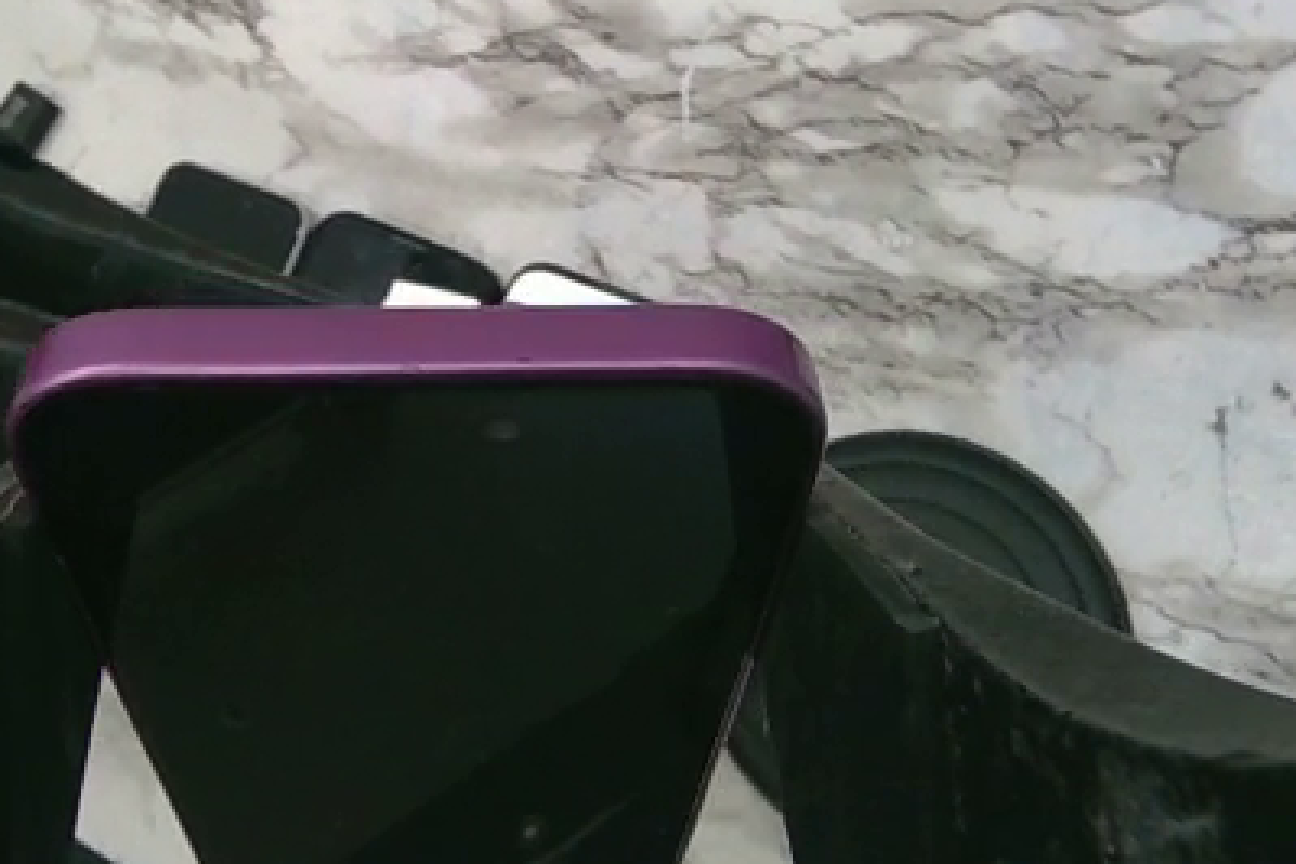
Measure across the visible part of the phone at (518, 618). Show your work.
Real size ≈ 6.8 cm
Opposite edges: (92, 618), (764, 618)
Size in the image = 764 - 92 = 672 px
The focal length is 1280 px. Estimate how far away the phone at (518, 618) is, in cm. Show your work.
Depth = focal length · real size / size in the image = 1280 · 6.8 / 672 = 13.0 cm
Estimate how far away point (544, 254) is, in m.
0.418
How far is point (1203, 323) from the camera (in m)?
0.338
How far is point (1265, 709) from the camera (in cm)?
7.2
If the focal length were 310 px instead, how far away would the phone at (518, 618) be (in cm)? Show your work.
Depth = focal length · real size / size in the image = 310 · 6.8 / 672 = 3.1 cm
